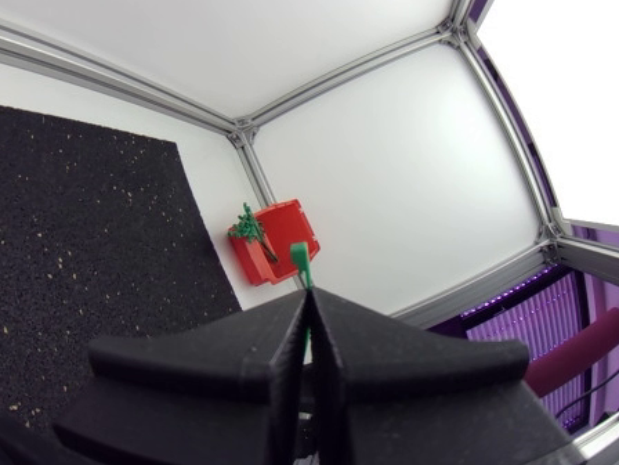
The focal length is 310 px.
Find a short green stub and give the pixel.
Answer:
[299,266]

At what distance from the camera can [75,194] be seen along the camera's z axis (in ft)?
0.961

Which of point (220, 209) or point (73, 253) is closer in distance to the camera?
point (73, 253)

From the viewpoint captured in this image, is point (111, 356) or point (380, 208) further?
point (380, 208)

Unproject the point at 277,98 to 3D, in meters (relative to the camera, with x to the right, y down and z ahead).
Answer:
(-0.096, -0.393, 0.864)

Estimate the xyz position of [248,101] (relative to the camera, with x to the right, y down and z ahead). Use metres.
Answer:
(-0.171, -0.361, 0.805)

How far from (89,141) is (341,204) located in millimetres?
684

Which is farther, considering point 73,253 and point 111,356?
point 73,253

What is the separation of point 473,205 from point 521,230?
0.181m

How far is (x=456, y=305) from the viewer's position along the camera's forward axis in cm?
81.7

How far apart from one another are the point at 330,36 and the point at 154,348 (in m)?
0.765

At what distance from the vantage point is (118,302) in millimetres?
307

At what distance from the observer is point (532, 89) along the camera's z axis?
0.563 metres

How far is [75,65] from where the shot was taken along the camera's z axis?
0.309 m

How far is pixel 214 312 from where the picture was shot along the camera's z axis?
477 millimetres

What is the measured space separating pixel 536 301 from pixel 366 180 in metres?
2.473

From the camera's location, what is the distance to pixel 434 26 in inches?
28.91

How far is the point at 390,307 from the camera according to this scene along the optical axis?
0.898 m
